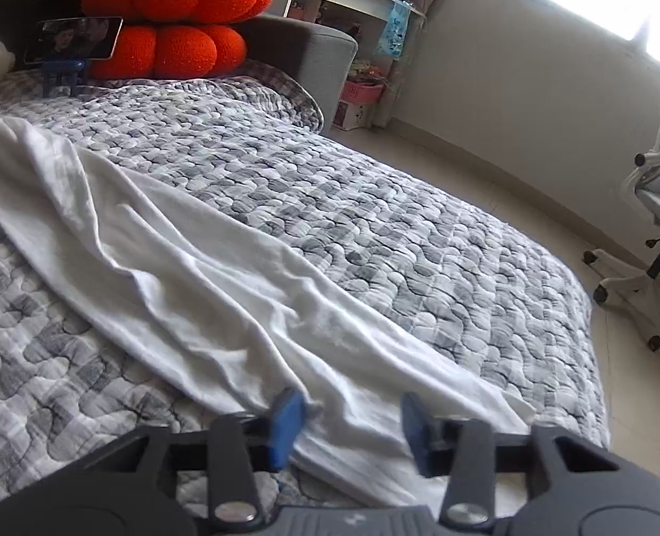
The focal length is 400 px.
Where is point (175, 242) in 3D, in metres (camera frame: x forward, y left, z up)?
(0.192, 0.079, 0.014)

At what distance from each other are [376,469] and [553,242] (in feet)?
5.80

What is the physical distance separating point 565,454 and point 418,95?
2233 millimetres

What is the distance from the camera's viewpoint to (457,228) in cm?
34.5

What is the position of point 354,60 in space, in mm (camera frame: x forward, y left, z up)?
(1844, -113, 1075)

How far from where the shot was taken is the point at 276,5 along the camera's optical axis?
110.6 cm

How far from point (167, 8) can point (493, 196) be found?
5.461 ft

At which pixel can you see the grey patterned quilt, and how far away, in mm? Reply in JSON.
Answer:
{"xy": [376, 206], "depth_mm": 338}

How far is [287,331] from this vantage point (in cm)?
16.6

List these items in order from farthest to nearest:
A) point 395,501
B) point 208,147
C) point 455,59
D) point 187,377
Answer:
point 455,59, point 208,147, point 187,377, point 395,501

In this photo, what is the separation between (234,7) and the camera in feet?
1.87

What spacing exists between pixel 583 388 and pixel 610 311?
1341mm

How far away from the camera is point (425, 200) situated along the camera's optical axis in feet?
1.22

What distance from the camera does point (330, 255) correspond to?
257mm

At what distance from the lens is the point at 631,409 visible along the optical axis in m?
0.81

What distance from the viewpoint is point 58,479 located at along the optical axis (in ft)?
0.17

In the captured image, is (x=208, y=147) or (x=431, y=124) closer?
(x=208, y=147)

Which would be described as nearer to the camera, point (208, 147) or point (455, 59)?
point (208, 147)

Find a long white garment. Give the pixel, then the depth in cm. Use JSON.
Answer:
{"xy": [200, 270], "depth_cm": 17.6}
